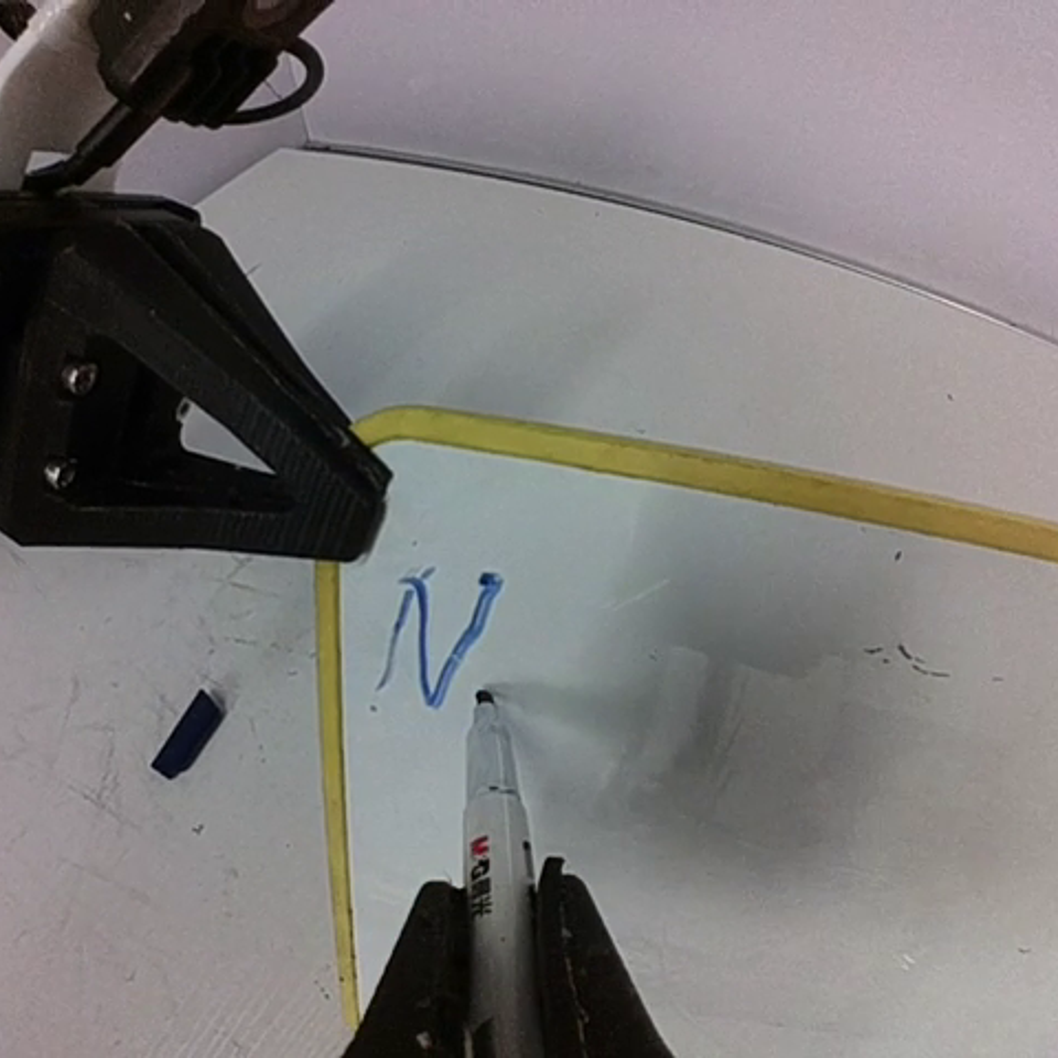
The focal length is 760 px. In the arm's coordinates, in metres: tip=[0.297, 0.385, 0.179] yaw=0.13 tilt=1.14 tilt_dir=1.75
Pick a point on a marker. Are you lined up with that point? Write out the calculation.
Marker: pixel (494, 818)
Where the gripper would land if it went straight down: (556, 1003)
Gap right in the image ≈ -0.003 m
Gap up in the image ≈ 0.016 m
Image right, in the arm's axes = (cos(yaw), sin(yaw)) = (cos(0.13), sin(0.13)) = (0.992, 0.130)
Image up, in the arm's axes = (-sin(yaw), cos(yaw)) = (-0.130, 0.992)
Move = gap right · image right + gap up · image up = -0.003 · (0.992, 0.130) + 0.016 · (-0.130, 0.992) = (-0.005, 0.015) m
Goal = tip + move = (0.297, 0.385) + (-0.005, 0.015) = (0.292, 0.400) m
Length of the move = √((-0.005)² + 0.015²) = 0.016 m
Lined up (within 0.02 m)? 0.016 < 0.02, so yes
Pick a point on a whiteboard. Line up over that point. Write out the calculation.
Whiteboard: pixel (867, 730)
Where the gripper would land if it went straight down: (556, 1003)
Gap right in the image ≈ 0.061 m
Gap up in the image ≈ 0.030 m
Image right, in the arm's axes = (cos(yaw), sin(yaw)) = (cos(0.13), sin(0.13)) = (0.992, 0.130)
Image up, in the arm's axes = (-sin(yaw), cos(yaw)) = (-0.130, 0.992)
Move = gap right · image right + gap up · image up = 0.061 · (0.992, 0.130) + 0.030 · (-0.130, 0.992) = (0.057, 0.038) m
Goal = tip + move = (0.297, 0.385) + (0.057, 0.038) = (0.354, 0.423) m
Length of the move = √(0.057² + 0.038²) = 0.069 m
Lined up before moving (within 0.02 m)? 0.069 ≥ 0.02, so no
